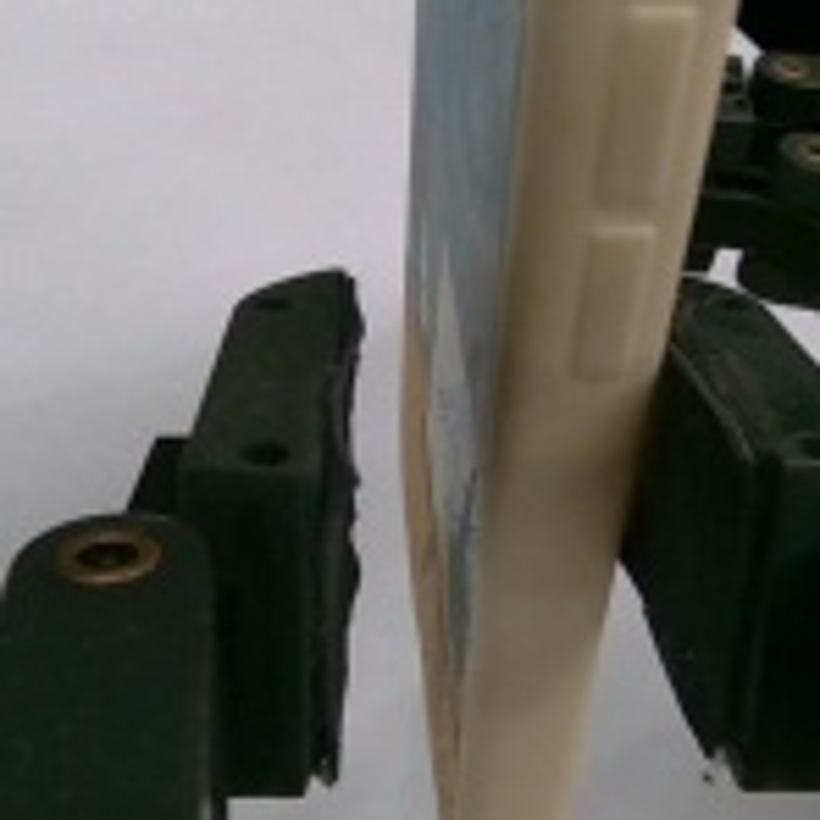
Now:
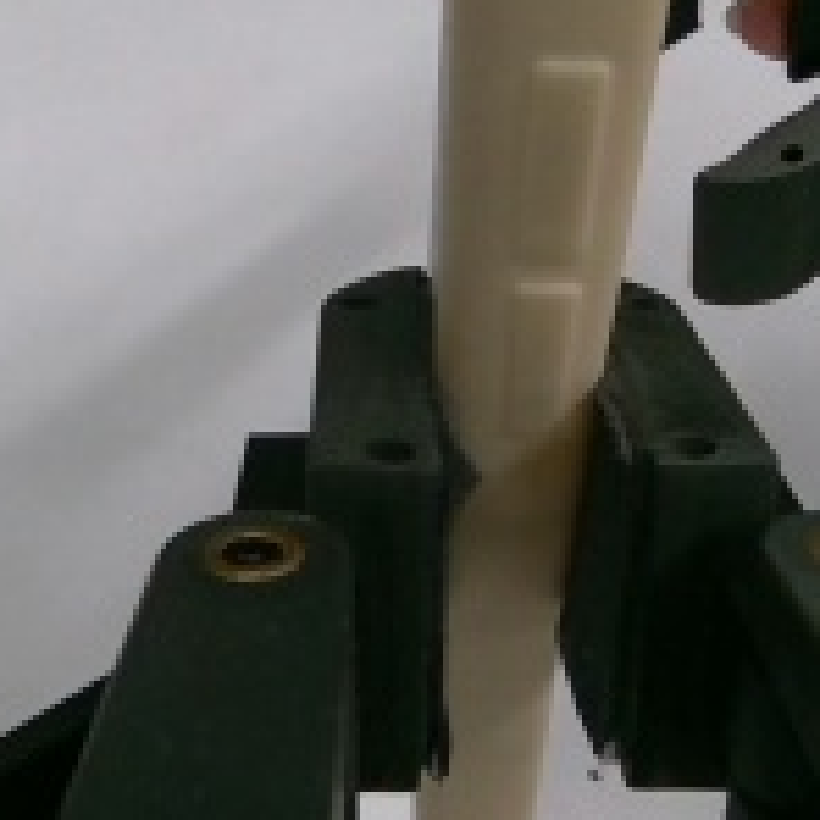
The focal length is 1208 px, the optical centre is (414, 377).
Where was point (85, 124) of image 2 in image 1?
[223, 178]
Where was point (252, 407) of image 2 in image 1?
hidden
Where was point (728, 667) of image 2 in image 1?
on the gripper
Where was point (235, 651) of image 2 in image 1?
on the gripper
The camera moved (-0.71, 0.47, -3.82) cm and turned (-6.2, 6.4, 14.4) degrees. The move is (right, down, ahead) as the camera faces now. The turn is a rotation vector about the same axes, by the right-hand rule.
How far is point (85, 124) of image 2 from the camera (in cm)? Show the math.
Same point in image 1: (223, 178)
Lens distortion: small
With the camera's turn undone = (223, 178) rotated by (6.2, -6.4, -14.4) degrees = (14, 109)
Parallax in x = 14 - 85 = -71 px
Pixels from centre = 14 - 414 = -400 px
Depth = (focal length × move right - pixels from centre × move ahead) / parallax = (1208 × (-0.71) - (-400) × (-3.82)) / (-71) = (-857.68 - 1528) / (-71) = -2385.68 / (-71) = 33.6 cm
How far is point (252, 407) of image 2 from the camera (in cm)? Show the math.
Same point in image 1: hidden, so can't triangulate
Estimated depth ≈ 28.7 cm
